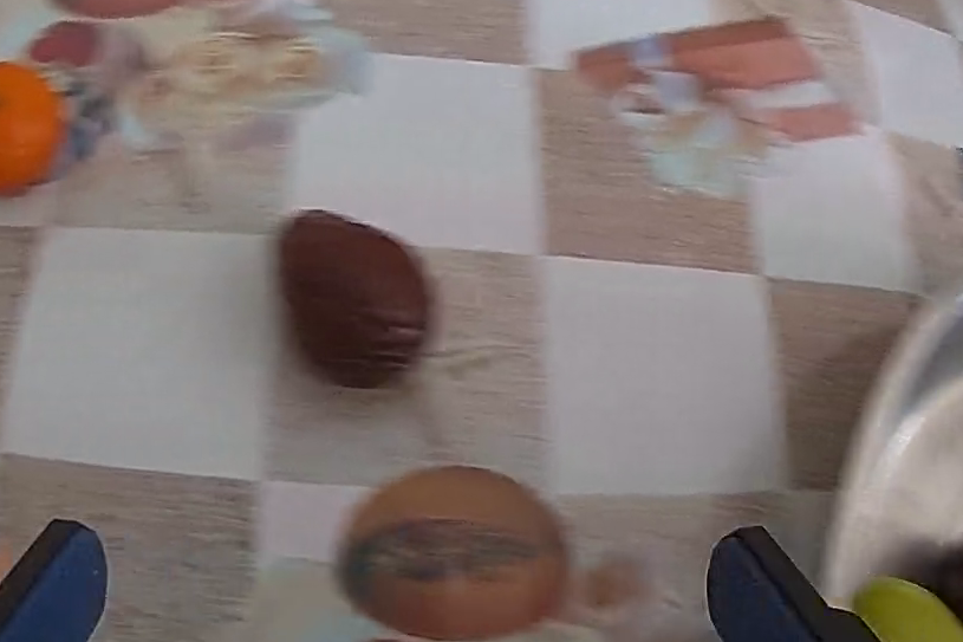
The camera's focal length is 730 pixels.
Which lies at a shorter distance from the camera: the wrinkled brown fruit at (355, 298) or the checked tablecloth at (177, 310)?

The wrinkled brown fruit.

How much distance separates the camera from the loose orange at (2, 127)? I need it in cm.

About 16.1 centimetres.

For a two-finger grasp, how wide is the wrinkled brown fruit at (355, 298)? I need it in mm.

About 32 millimetres.

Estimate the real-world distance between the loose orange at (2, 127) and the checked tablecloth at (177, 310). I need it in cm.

About 6.7 centimetres.

